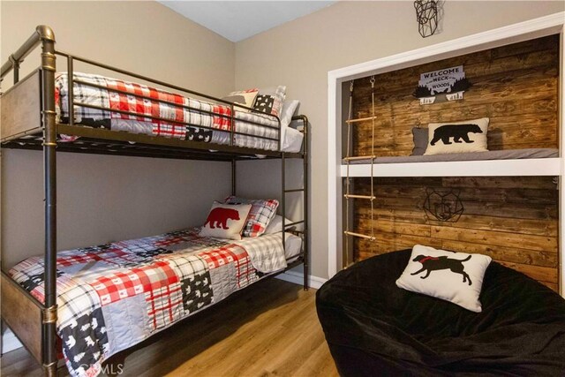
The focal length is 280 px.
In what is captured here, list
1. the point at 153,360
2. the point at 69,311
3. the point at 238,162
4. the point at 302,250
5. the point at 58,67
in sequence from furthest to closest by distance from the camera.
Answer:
1. the point at 238,162
2. the point at 302,250
3. the point at 58,67
4. the point at 153,360
5. the point at 69,311

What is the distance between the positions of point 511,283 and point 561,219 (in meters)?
0.52

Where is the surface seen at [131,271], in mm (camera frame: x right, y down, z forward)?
(-799, 438, 1481)

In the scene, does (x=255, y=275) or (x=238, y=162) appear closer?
(x=255, y=275)

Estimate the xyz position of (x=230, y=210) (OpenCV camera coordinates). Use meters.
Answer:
(-0.46, 0.20, 2.52)

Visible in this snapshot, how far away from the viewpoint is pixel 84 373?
3.89 ft

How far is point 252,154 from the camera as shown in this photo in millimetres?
2182

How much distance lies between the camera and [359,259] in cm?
309

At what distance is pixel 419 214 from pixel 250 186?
5.88 ft

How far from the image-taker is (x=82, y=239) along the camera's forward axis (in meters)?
2.12

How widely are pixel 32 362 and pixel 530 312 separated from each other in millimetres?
2800

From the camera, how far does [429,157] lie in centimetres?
218

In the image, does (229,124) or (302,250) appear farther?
(302,250)

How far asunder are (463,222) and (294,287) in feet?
5.51

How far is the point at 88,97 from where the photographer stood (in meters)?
1.29

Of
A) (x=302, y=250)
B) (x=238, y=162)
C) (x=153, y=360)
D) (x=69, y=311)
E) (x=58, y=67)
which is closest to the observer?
(x=69, y=311)

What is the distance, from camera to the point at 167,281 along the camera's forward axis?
1.53m

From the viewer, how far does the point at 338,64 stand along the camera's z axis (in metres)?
2.58

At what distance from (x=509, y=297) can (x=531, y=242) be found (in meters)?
0.87

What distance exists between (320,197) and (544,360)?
1.87m

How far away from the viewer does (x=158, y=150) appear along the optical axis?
7.43 feet

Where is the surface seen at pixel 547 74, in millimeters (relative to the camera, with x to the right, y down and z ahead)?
(2011, -863, 2127)
